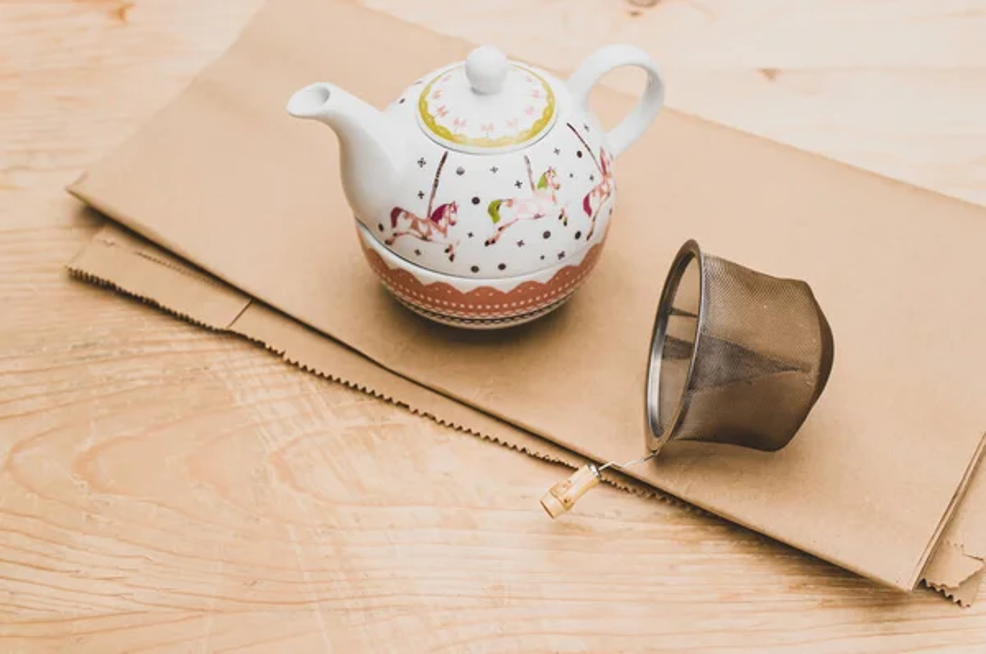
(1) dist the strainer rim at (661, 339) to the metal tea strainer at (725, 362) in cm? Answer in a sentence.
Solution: distance from the strainer rim at (661, 339) to the metal tea strainer at (725, 362) is roughly 6.5 centimetres
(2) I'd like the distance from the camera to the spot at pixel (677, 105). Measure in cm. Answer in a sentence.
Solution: The spot at pixel (677, 105) appears at a camera distance of 87.5 centimetres.
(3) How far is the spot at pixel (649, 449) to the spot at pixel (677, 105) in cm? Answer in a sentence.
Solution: The distance separating the spot at pixel (649, 449) and the spot at pixel (677, 105) is roughly 24.3 centimetres.
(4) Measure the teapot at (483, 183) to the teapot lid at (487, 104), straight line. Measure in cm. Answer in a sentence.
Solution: The distance separating the teapot at (483, 183) and the teapot lid at (487, 104) is roughly 3.5 centimetres.
